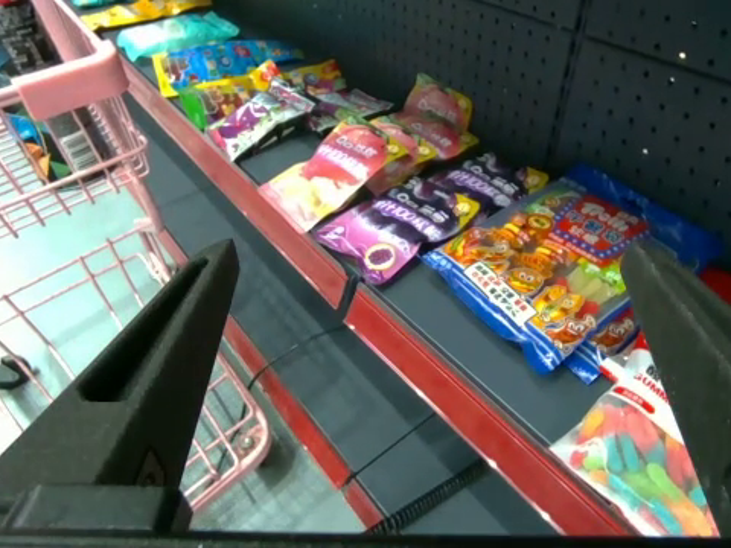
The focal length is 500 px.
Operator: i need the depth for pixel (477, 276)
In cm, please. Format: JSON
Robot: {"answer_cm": 44.7}
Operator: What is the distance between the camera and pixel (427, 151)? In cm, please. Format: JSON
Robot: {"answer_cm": 63.2}
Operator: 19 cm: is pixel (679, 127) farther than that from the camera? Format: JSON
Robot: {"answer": true}
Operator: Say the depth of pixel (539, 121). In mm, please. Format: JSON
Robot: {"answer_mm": 594}
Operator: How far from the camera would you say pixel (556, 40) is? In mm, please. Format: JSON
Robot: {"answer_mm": 526}
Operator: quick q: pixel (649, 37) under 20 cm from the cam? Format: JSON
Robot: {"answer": false}
